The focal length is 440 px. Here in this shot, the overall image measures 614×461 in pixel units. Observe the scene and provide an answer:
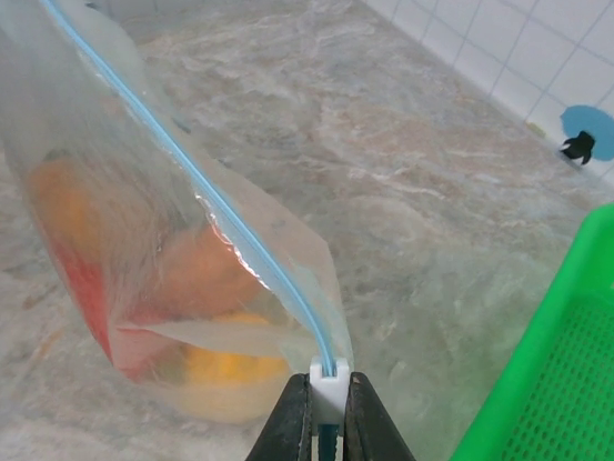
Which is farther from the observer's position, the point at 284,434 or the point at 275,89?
the point at 275,89

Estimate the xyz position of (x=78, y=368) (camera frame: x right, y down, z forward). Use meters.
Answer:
(-0.177, 0.106, 0.336)

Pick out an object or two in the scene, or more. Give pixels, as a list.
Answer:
- zipper (198,176)
- white slider (328,380)

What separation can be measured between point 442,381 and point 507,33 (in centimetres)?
49.7

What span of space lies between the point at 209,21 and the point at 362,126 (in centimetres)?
30.5

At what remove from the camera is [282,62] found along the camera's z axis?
617mm

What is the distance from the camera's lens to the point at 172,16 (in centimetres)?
65.9

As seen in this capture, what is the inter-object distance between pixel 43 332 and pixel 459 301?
0.362 metres

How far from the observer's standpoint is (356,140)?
1.754 feet

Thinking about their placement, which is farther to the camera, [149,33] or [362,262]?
[149,33]

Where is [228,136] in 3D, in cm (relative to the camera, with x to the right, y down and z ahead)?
(-9.2, -11.0, 51.3)

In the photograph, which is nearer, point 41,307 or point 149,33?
point 41,307

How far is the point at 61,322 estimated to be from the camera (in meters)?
0.356

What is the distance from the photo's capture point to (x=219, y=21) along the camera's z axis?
2.184 ft

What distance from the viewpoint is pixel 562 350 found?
385mm

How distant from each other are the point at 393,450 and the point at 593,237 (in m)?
0.368

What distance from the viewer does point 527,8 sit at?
0.564m

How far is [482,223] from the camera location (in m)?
0.474
